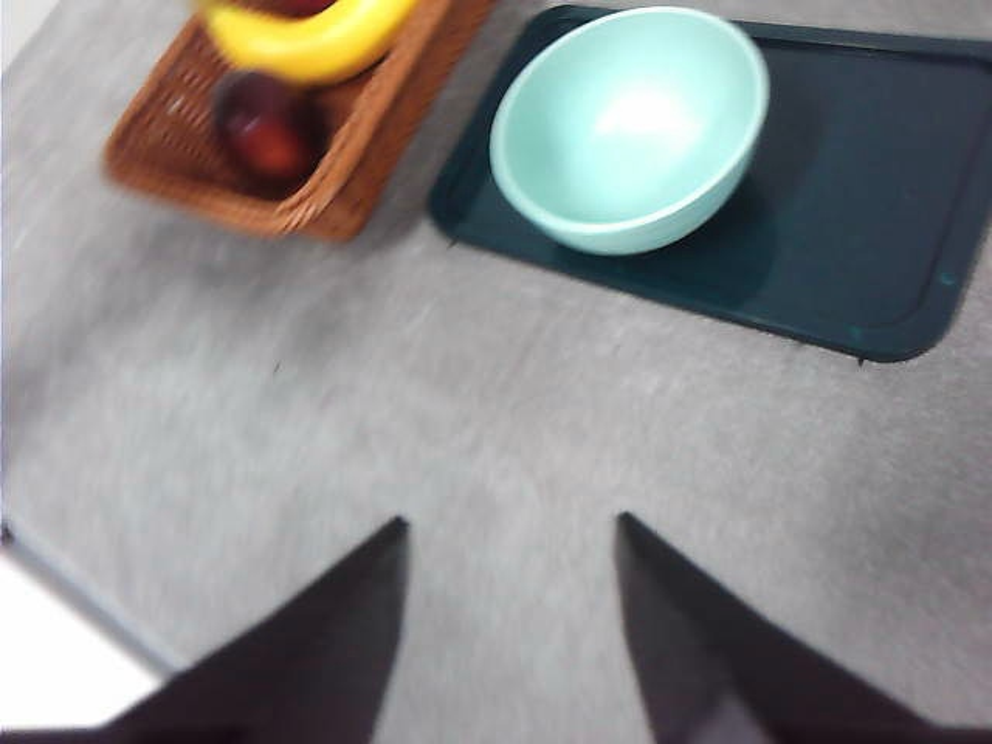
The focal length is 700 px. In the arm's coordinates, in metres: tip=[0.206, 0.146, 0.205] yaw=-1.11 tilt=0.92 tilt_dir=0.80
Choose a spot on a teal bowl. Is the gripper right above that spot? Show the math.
Teal bowl: at (630, 124)
Going straight down, the gripper lands at: (696, 646)
Offset right in the image ≈ -0.002 m
Offset up in the image ≈ 0.253 m
Image right, in the arm's axes = (cos(yaw), sin(yaw)) = (cos(-1.11), sin(-1.11)) = (0.445, -0.896)
Image up, in the arm's axes = (-sin(yaw), cos(yaw)) = (0.896, 0.445)
Move = offset right * image right + offset up * image up = -0.002 * (0.445, -0.896) + 0.253 * (0.896, 0.445) = (0.226, 0.114) m
New position = tip + move = (0.206, 0.146) + (0.226, 0.114) = (0.432, 0.260) m
Length of the move = sqrt(0.226^2 + 0.114^2) = 0.253 m
Lined up (within 0.02 m)? 0.253 >= 0.02, so no
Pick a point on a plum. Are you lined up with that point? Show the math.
Plum: at (268, 127)
Going straight down, the gripper lands at: (696, 646)
Offset right in the image ≈ -0.198 m
Offset up in the image ≈ 0.278 m
Image right, in the arm's axes = (cos(yaw), sin(yaw)) = (cos(-1.11), sin(-1.11)) = (0.445, -0.896)
Image up, in the arm's axes = (-sin(yaw), cos(yaw)) = (0.896, 0.445)
Move = offset right * image right + offset up * image up = -0.198 * (0.445, -0.896) + 0.278 * (0.896, 0.445) = (0.161, 0.301) m
New position = tip + move = (0.206, 0.146) + (0.161, 0.301) = (0.367, 0.447) m
Length of the move = sqrt(0.161^2 + 0.301^2) = 0.341 m
Lined up (within 0.02 m)? 0.341 >= 0.02, so no
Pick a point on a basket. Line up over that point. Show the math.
Basket: at (334, 171)
Going straight down, the gripper lands at: (696, 646)
Offset right in the image ≈ -0.145 m
Offset up in the image ≈ 0.225 m
Image right, in the arm's axes = (cos(yaw), sin(yaw)) = (cos(-1.11), sin(-1.11)) = (0.445, -0.896)
Image up, in the arm's axes = (-sin(yaw), cos(yaw)) = (0.896, 0.445)
Move = offset right * image right + offset up * image up = -0.145 * (0.445, -0.896) + 0.225 * (0.896, 0.445) = (0.137, 0.230) m
New position = tip + move = (0.206, 0.146) + (0.137, 0.230) = (0.343, 0.376) m
Length of the move = sqrt(0.137^2 + 0.230^2) = 0.268 m
Lined up before moving (within 0.02 m)? 0.268 >= 0.02, so no
